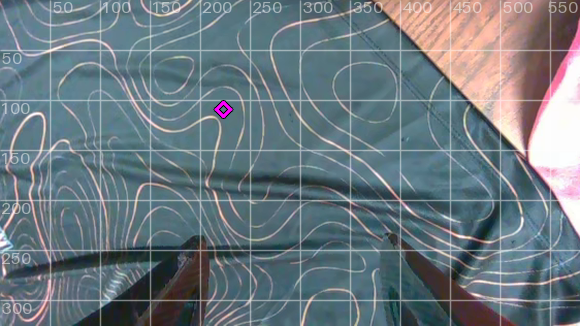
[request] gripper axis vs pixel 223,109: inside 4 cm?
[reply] nope
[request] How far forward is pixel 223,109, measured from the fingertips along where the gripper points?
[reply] 17.9 cm
